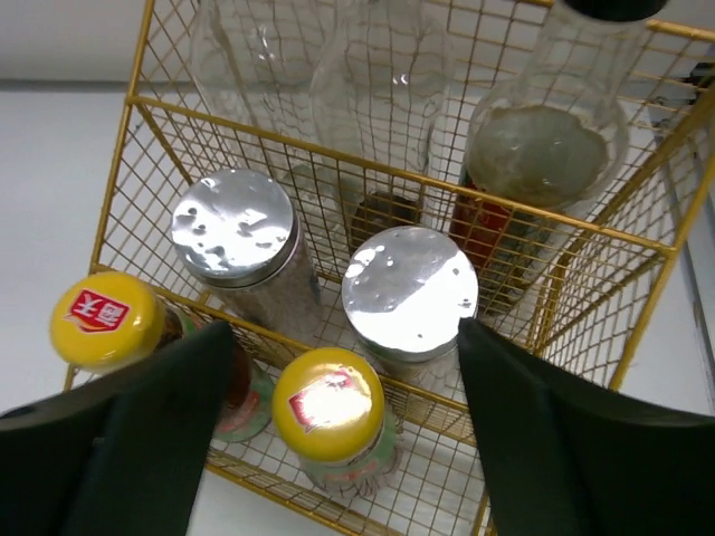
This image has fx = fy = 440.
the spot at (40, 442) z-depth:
6 cm
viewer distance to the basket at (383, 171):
19 cm
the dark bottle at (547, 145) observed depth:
18 cm
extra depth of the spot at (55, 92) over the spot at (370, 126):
31 cm
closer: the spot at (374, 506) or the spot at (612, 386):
the spot at (612, 386)
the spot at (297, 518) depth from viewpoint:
32 cm
